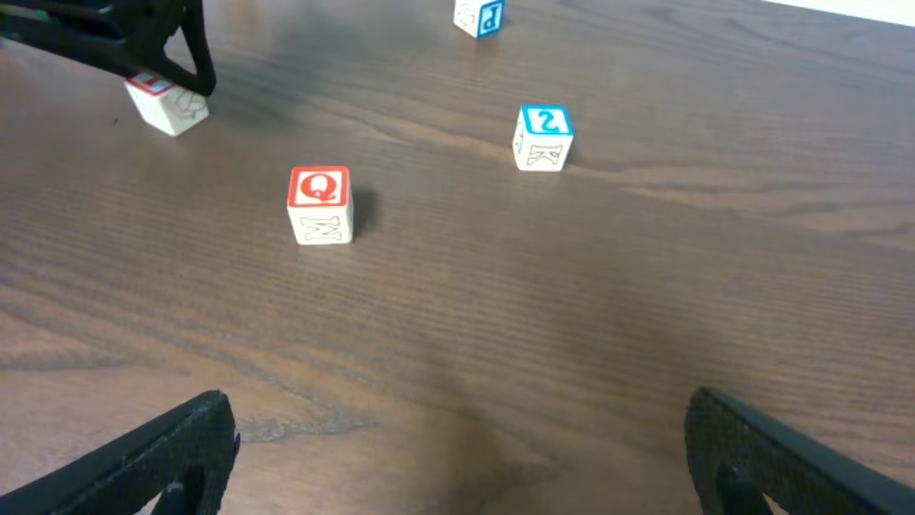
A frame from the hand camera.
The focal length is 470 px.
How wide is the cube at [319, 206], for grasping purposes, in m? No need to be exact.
0.03 m.
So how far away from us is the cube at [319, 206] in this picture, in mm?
234 mm.
